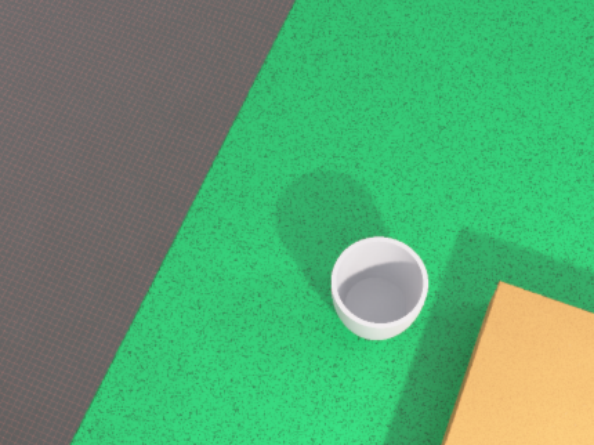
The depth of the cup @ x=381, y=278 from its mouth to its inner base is 7 centimeters.
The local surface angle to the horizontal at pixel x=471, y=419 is 0°.
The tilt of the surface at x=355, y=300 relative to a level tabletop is 0°.
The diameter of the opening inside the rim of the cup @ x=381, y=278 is 8 centimeters.
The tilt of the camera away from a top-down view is 23°.
